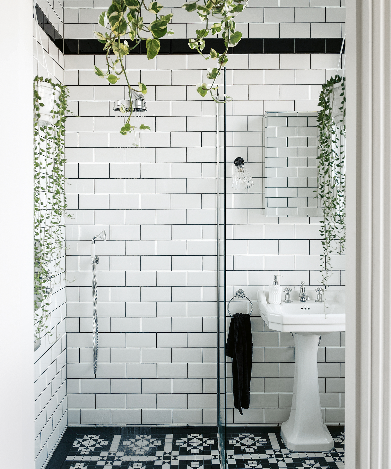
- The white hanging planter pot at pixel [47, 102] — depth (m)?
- 2.60 m
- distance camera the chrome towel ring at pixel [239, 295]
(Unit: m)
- 3.04 m
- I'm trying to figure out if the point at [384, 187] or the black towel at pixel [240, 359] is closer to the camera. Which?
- The point at [384, 187]
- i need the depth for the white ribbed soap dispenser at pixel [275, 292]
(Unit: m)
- 2.94 m
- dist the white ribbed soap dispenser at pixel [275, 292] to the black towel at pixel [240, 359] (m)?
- 0.46 m
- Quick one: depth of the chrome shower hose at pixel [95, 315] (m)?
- 2.92 m
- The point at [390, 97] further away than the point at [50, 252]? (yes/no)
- No
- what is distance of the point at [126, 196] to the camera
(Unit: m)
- 2.91 m
